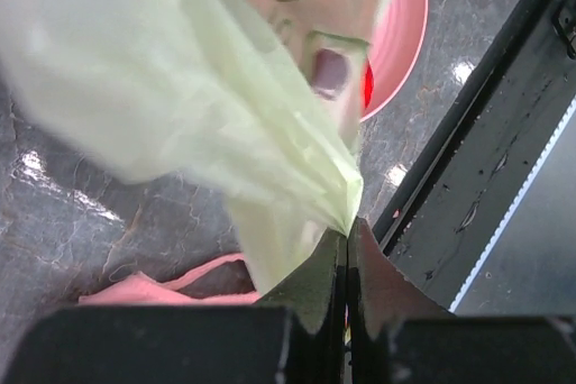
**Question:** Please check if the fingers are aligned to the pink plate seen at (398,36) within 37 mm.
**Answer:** no

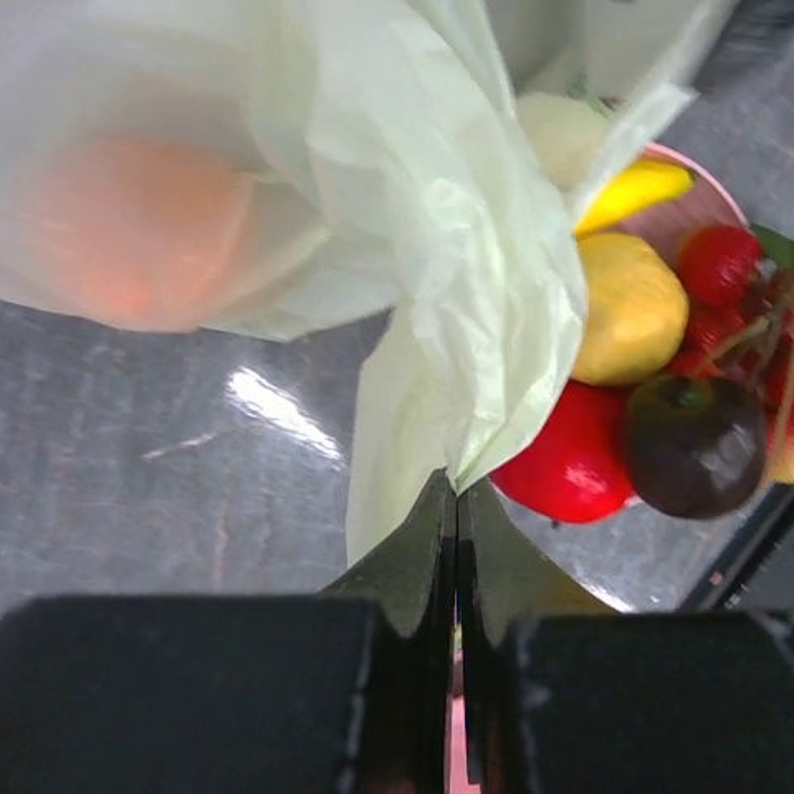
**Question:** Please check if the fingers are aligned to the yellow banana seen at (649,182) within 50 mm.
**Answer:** no

